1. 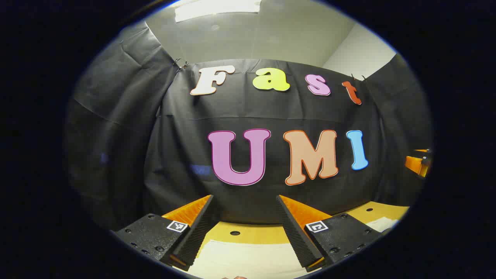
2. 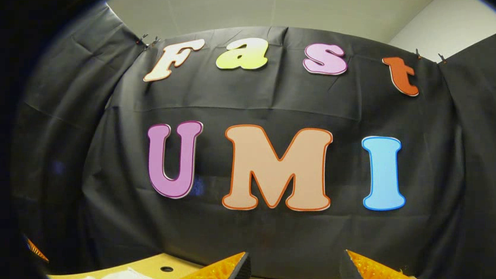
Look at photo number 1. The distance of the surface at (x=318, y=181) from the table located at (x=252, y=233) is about 47.3 centimeters.
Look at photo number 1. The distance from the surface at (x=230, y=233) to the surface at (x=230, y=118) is 71.8 centimeters.
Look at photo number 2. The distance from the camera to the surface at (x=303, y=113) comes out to 67.7 centimeters.
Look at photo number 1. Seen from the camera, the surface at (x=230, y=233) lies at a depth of 51.2 centimeters.
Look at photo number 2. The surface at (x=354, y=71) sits 74.4 centimeters from the camera.
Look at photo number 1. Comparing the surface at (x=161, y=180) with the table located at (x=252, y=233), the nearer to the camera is the table located at (x=252, y=233).
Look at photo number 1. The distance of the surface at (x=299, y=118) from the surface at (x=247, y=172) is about 42.2 centimeters.
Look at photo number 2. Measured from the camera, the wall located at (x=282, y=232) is 54.4 centimeters away.
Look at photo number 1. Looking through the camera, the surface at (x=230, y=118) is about 61.4 centimeters away.
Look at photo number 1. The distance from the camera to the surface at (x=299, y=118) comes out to 62.0 centimeters.
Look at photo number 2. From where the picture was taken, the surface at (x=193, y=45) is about 95.2 centimeters away.
